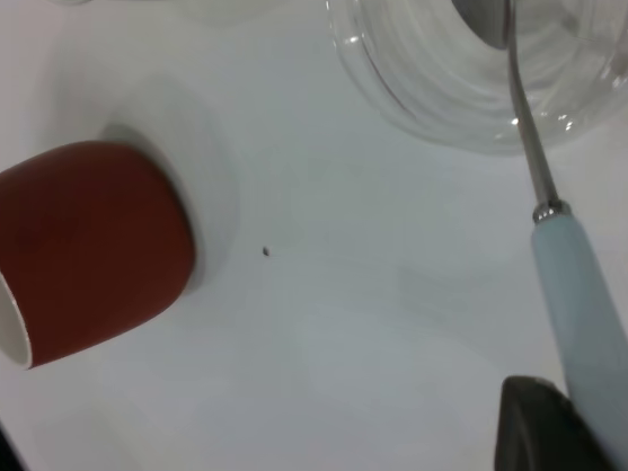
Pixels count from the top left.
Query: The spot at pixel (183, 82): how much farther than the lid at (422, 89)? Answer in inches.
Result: 3.2 inches.
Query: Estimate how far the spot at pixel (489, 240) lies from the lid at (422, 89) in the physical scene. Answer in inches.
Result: 2.0 inches.
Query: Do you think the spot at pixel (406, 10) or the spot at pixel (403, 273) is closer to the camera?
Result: The spot at pixel (406, 10).
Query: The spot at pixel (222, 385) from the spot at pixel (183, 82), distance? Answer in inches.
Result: 6.8 inches.
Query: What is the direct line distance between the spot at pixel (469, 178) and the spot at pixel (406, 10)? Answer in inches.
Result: 2.0 inches.
